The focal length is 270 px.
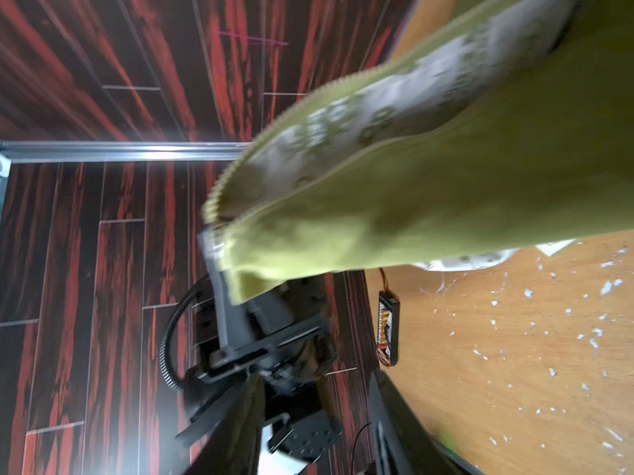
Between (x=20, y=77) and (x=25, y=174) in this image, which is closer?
(x=20, y=77)

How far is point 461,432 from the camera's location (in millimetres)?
438

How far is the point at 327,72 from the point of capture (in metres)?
0.612

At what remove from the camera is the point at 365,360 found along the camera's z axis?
788 millimetres

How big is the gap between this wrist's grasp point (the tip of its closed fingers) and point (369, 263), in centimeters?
6.3

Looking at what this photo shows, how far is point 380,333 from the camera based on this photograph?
2.118 feet

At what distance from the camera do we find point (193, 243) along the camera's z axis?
76.0cm

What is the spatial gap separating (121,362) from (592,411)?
0.861 meters

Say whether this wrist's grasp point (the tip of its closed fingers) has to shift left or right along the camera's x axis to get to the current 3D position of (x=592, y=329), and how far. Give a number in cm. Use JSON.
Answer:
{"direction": "right", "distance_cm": 26.4}

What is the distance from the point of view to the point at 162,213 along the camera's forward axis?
761 millimetres

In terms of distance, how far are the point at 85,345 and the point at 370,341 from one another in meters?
0.749

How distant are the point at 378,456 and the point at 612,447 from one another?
33.6cm

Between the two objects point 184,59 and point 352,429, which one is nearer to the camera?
point 352,429

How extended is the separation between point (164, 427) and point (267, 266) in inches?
29.48

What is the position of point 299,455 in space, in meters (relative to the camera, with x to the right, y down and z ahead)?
(-0.016, 0.191, 0.250)

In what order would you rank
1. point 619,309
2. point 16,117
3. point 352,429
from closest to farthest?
point 352,429 < point 619,309 < point 16,117

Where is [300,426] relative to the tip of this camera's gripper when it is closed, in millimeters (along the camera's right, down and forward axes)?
(-13, 109, 145)

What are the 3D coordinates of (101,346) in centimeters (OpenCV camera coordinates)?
(-53.6, 25.4, 65.5)

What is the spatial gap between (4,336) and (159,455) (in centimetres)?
45.0

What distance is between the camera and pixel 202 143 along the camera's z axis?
80.2cm

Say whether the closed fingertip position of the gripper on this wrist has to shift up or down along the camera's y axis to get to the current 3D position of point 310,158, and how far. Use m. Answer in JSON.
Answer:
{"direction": "up", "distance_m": 0.094}

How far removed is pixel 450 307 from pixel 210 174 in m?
0.728

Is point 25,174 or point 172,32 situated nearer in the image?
point 172,32

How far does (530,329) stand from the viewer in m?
0.313

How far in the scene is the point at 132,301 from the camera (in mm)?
693

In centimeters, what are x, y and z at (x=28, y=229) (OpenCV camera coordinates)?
(-75.0, -2.0, 68.2)

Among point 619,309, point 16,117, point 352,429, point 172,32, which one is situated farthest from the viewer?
point 16,117
